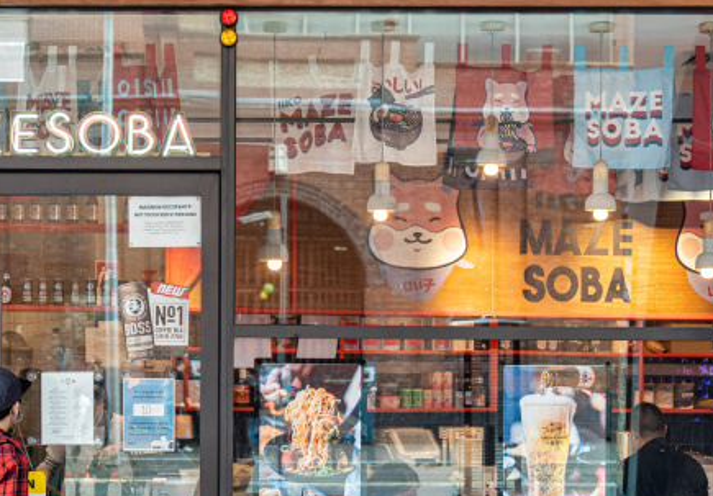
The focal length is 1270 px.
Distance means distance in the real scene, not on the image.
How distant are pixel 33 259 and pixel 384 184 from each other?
5.41ft

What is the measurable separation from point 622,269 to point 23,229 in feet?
9.04

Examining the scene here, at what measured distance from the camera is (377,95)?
591cm

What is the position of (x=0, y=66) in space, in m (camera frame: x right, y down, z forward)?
(-1.64, -0.84, 5.79)

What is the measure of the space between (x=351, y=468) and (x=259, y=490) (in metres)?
0.43

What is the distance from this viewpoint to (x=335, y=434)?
583 cm

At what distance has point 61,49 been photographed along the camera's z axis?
5.81 metres

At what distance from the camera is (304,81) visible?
5886 millimetres

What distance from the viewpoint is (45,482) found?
5.75 meters

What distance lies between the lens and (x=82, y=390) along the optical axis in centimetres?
576

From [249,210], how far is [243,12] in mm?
913

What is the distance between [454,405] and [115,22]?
2.36 m

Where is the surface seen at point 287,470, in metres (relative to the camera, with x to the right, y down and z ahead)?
(-0.32, 1.02, 5.81)

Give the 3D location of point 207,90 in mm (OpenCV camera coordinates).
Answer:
(-684, -720, 5826)

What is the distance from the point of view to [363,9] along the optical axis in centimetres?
592

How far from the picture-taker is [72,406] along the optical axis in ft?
18.9

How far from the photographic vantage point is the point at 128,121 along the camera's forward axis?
229 inches

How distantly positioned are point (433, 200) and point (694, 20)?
1.46 meters
